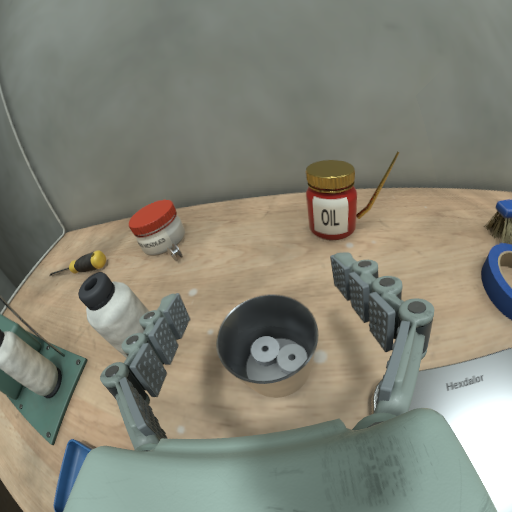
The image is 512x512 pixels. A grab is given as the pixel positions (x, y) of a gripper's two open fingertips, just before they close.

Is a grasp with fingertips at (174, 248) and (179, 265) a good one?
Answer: No

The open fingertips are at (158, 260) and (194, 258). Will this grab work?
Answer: No

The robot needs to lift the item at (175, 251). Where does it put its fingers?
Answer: [[163, 265], [189, 247]]

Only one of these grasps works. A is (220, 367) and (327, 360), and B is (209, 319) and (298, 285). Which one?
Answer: A

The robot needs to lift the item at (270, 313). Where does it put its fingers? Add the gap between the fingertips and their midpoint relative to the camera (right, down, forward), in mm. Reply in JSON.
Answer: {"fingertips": [[228, 380], [323, 346]], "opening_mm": 90, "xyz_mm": [18, 96, 193]}

